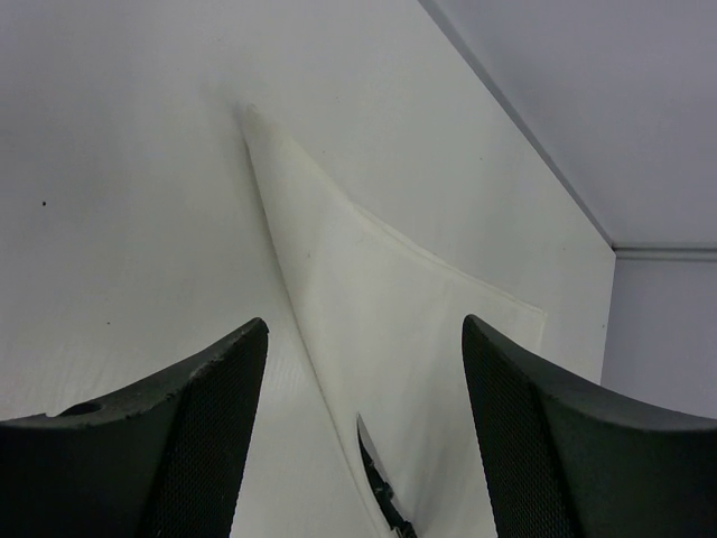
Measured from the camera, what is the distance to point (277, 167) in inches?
9.70

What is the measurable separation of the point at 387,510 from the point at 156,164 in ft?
0.968

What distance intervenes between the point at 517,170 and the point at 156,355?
16.26 inches

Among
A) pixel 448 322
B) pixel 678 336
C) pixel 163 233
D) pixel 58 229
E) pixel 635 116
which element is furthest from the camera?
pixel 678 336

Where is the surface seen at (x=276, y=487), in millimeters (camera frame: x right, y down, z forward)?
(-52, 128, 258)

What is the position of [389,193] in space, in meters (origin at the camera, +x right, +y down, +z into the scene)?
(0.018, -0.057, 0.322)

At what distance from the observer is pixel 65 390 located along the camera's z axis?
0.177 meters

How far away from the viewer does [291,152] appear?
0.254 m

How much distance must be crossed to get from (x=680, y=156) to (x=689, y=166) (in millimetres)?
28

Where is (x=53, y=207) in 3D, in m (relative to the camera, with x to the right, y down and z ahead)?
(-0.122, -0.025, 0.171)

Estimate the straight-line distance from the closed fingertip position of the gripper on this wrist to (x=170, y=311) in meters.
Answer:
0.107

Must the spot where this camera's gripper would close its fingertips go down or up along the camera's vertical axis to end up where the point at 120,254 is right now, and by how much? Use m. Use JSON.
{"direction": "up", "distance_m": 0.026}

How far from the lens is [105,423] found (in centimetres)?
6.4

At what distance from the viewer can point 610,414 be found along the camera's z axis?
0.230 feet

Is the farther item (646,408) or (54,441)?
(646,408)

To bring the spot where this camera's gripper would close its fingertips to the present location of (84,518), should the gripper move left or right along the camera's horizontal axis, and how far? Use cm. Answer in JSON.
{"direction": "left", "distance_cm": 3.6}

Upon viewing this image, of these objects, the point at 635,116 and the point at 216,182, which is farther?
the point at 635,116

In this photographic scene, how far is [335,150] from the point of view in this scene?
0.281 m

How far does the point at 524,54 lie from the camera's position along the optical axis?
41.2 cm

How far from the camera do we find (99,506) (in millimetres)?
61

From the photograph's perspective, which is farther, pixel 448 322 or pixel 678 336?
pixel 678 336

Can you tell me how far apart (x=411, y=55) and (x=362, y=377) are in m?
0.243

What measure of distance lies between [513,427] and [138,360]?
0.169m

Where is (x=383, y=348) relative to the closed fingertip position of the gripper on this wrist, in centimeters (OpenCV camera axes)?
(1.6, 3.8, 17.6)

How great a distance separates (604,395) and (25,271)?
0.194m

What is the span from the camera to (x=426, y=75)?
34.9cm

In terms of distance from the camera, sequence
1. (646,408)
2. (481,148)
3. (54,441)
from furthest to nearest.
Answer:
1. (481,148)
2. (646,408)
3. (54,441)
